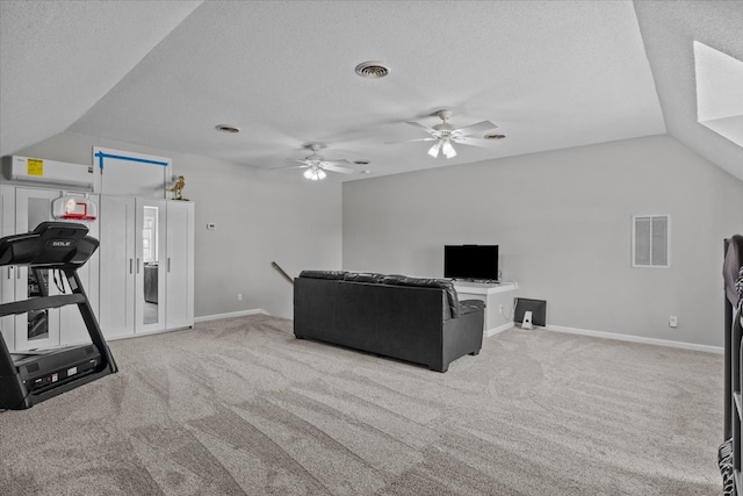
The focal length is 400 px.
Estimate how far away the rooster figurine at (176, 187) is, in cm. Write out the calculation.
Edges: (179, 175), (175, 199)
Physical size ≈ 35.3 cm
Size in the image = √((179 − 175)² + (199 − 175)²) = 24 px
Depth = focal length × physical size ÷ size in the image = 400 × 35.3 ÷ 24 = 588.3 cm
